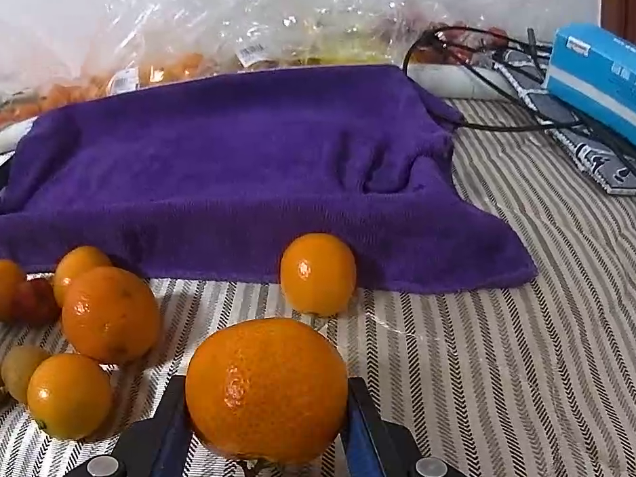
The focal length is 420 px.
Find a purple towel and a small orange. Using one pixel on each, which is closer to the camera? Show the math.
Purple towel: pixel (232, 179), depth ≈ 25.9 cm
Small orange: pixel (319, 273), depth ≈ 15.9 cm
Depths: 15.9 < 25.9
Closer: small orange
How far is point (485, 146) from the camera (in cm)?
25.6
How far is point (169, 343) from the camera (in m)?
0.178
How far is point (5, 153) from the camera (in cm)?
44.4
